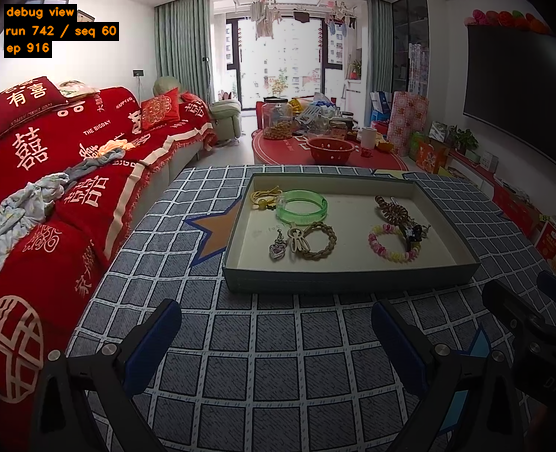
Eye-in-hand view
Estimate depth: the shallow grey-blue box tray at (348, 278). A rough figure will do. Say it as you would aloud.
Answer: Eight inches
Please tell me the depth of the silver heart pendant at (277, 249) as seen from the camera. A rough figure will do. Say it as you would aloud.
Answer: Ten inches
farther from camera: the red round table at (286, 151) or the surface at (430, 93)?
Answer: The surface at (430, 93)
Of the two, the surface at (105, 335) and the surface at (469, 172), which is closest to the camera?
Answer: The surface at (105, 335)
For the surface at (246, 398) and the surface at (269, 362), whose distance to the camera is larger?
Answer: The surface at (269, 362)
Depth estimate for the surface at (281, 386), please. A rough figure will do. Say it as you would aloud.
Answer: Six inches
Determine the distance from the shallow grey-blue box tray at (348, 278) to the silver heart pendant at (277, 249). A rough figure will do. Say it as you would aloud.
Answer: Four inches
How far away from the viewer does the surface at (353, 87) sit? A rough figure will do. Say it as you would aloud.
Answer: One hundred forty-one inches
